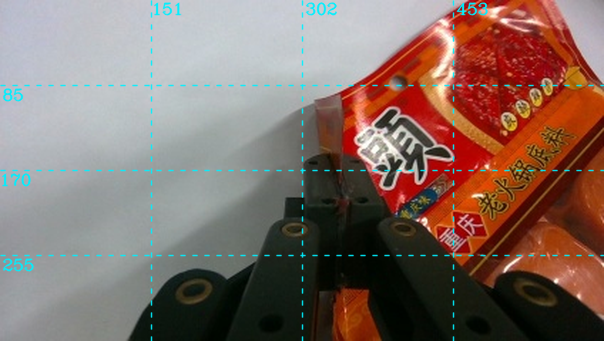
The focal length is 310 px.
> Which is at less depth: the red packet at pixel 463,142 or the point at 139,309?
point at 139,309
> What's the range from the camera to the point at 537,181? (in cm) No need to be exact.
12
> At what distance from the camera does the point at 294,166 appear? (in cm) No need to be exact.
12
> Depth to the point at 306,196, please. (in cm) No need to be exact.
8
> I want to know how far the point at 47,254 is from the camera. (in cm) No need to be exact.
10
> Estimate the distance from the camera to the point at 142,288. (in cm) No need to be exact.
10
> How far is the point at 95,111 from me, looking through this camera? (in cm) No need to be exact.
11
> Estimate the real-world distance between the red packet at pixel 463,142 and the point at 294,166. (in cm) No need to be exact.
7
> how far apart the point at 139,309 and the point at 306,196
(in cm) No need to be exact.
6
